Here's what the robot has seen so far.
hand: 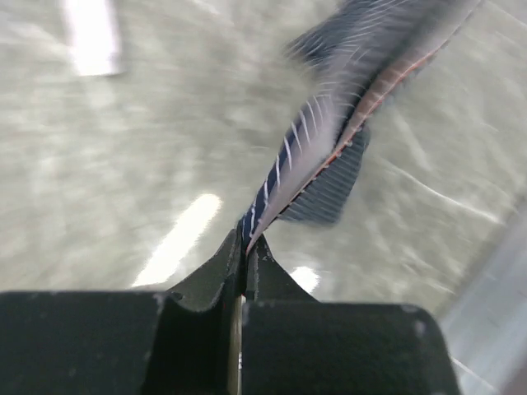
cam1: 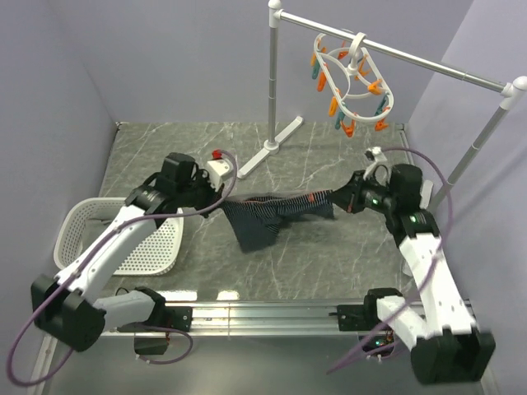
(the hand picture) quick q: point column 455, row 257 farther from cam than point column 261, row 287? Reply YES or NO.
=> YES
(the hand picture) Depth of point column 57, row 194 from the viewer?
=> 33.0 cm
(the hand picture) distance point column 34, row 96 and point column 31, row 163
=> 7.0 cm
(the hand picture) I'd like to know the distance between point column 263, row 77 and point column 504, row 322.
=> 36.3 cm
